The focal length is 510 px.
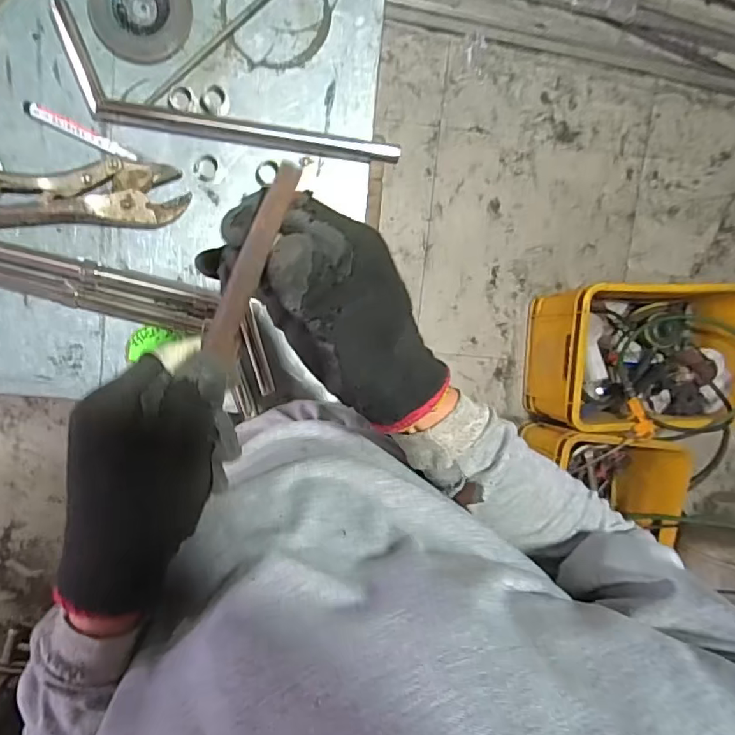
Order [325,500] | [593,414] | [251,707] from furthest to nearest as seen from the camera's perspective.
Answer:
[593,414] → [325,500] → [251,707]

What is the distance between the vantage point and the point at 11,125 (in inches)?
19.12

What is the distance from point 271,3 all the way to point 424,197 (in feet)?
3.329

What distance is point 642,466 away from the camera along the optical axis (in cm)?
157.4

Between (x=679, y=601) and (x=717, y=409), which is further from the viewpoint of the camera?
(x=717, y=409)

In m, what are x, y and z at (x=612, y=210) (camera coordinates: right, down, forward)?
(0.711, -0.449, 1.664)

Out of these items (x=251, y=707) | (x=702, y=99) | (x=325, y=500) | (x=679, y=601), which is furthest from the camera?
(x=702, y=99)

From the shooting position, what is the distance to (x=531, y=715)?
18.6 cm

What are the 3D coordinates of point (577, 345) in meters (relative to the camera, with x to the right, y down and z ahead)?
(0.514, -0.043, 1.361)

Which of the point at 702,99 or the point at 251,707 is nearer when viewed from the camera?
the point at 251,707

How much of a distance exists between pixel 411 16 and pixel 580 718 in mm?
1661

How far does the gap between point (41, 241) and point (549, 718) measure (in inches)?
22.01

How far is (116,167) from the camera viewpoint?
49.1 cm

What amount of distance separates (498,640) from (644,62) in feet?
6.168

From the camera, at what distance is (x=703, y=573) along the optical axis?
135.7cm

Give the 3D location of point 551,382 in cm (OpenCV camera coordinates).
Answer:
(49.8, 5.6, 149.5)

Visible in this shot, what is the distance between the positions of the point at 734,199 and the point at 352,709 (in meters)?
2.023

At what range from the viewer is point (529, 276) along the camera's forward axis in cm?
158.7

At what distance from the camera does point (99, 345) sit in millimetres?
511

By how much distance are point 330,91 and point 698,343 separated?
58.79 inches

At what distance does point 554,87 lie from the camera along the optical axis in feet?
5.207

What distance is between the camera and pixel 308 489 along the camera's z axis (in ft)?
1.102

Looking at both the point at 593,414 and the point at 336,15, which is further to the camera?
the point at 593,414
